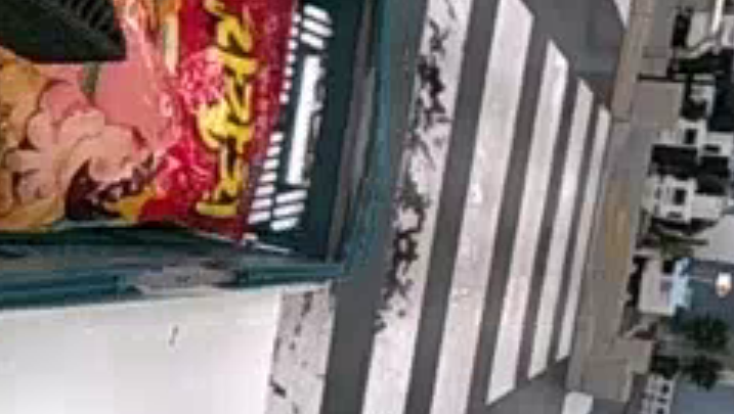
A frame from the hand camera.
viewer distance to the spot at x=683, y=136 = 8.51 m
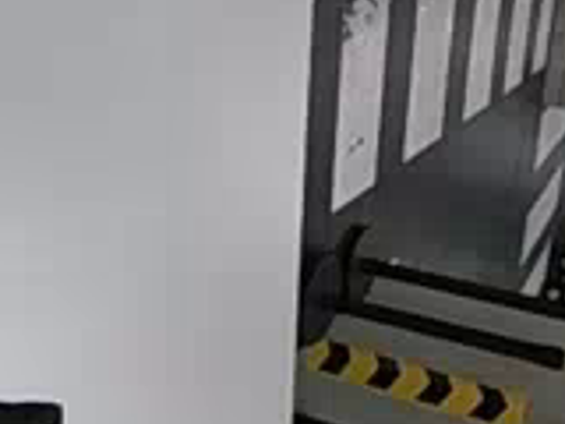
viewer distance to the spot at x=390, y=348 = 2.82 m
